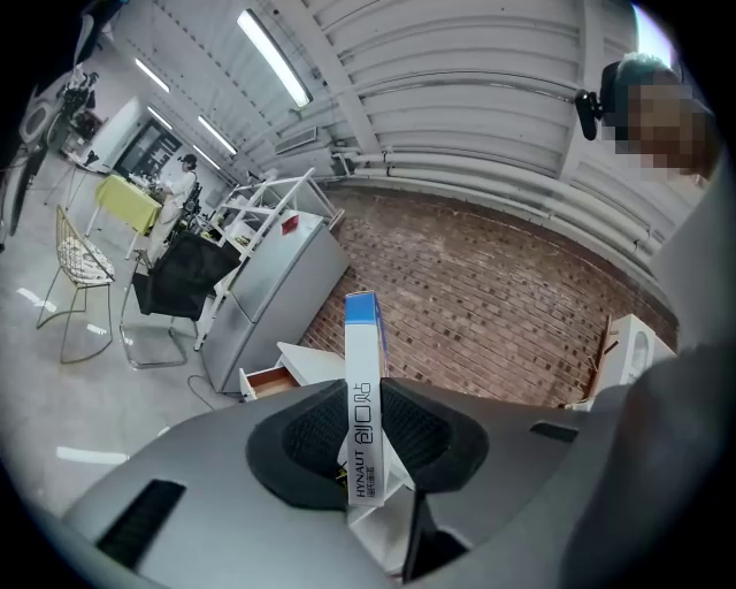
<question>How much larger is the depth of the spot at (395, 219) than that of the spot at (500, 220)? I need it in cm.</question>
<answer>approx. 42 cm</answer>
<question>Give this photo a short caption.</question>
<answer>A gripper holds up a small package in a workshop with a brick-patterned surface and chairs.</answer>
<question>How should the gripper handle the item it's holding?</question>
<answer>It should grip it gently but firmly, so that the thin packaging isn't crushed or dropped.</answer>
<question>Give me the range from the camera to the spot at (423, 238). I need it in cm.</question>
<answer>approx. 144 cm</answer>
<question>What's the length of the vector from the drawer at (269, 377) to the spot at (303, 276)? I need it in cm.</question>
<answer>approx. 70 cm</answer>
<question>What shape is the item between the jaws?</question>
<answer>It is a long, narrow rectangular box.</answer>
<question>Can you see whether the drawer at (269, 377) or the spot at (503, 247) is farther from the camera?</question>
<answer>the spot at (503, 247)</answer>
